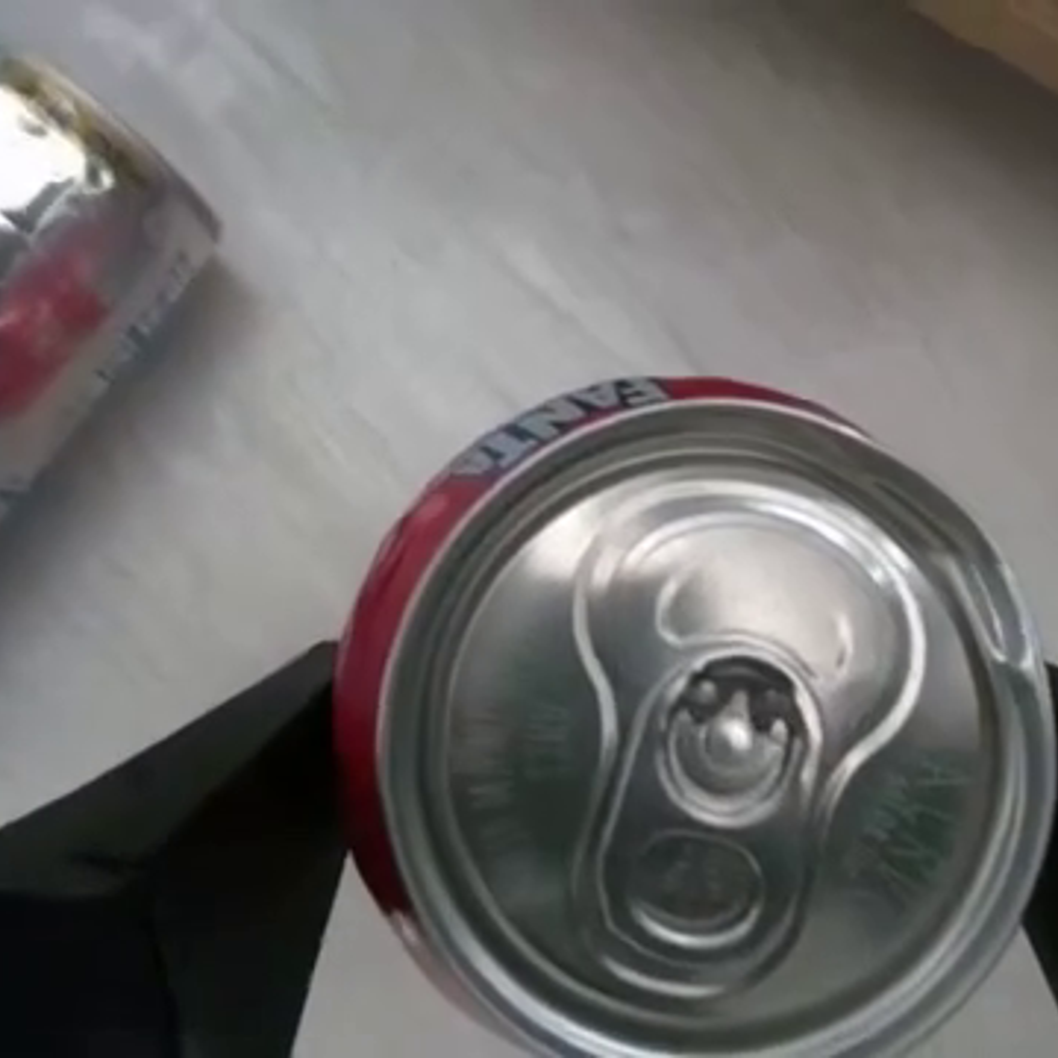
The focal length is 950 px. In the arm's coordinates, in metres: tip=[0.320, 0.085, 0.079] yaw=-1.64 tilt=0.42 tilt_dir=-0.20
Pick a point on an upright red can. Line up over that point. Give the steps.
Upright red can: pixel (697, 706)
Where the gripper would land: (677, 690)
Offset right in the image ≈ -0.002 m
Offset up in the image ≈ 0.002 m
Image right, in the arm's axes = (cos(yaw), sin(yaw)) = (cos(-1.64), sin(-1.64)) = (-0.069, -0.998)
Image up, in the arm's axes = (-sin(yaw), cos(yaw)) = (0.998, -0.069)
Move = offset right * image right + offset up * image up = -0.002 * (-0.069, -0.998) + 0.002 * (0.998, -0.069) = (0.002, 0.002) m
New position = tip + move = (0.320, 0.085) + (0.002, 0.002) = (0.322, 0.087) m
Distance to move = sqrt(0.002^2 + 0.002^2) = 0.003 m
Lined up before moving (within 0.02 m)? 0.003 < 0.02, so yes
